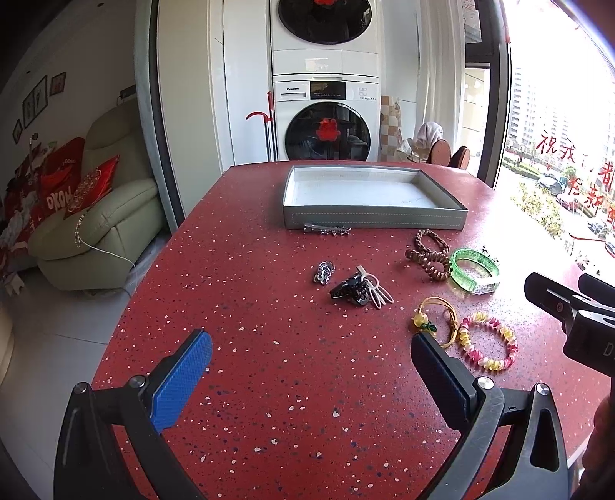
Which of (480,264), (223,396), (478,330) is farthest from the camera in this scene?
(480,264)

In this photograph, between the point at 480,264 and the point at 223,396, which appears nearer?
the point at 223,396

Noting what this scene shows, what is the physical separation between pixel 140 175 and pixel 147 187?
0.20 meters

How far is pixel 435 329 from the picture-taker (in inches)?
7.00

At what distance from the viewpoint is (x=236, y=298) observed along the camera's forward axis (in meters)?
0.23

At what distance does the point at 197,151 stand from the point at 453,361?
117.7cm

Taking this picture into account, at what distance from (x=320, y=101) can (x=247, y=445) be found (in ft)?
4.52

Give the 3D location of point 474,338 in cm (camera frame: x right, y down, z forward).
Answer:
(15.6, 7.2, 17.9)

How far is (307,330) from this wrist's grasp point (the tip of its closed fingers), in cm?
7.5

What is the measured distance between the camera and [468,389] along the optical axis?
60 millimetres

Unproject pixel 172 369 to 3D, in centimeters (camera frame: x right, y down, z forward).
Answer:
(-5.3, 4.1, 7.3)

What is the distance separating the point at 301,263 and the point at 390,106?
4.547 feet

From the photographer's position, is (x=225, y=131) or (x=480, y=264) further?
(x=225, y=131)

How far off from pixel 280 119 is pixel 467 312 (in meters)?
1.28

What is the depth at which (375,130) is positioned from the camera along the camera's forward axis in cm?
119.2

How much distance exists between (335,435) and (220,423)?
8.3 centimetres

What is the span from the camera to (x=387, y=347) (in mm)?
184

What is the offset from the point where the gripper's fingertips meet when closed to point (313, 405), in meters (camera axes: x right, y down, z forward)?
(0.003, 0.068, 0.018)

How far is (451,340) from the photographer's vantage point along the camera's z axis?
0.17 m

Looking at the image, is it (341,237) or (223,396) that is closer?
(223,396)

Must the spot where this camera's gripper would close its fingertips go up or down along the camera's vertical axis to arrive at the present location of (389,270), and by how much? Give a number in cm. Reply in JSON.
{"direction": "up", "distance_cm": 2.6}

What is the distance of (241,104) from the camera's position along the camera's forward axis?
106.5 centimetres

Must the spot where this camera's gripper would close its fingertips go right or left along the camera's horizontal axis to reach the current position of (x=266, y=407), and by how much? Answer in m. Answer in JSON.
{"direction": "left", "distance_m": 0.031}

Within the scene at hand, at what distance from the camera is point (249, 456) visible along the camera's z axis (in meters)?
0.12

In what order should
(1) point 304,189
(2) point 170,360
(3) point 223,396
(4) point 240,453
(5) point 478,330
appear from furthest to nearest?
1. (1) point 304,189
2. (5) point 478,330
3. (3) point 223,396
4. (4) point 240,453
5. (2) point 170,360

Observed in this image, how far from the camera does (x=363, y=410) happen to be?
143 mm

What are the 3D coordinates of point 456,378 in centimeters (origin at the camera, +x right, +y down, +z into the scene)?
(5.4, 4.2, 6.7)
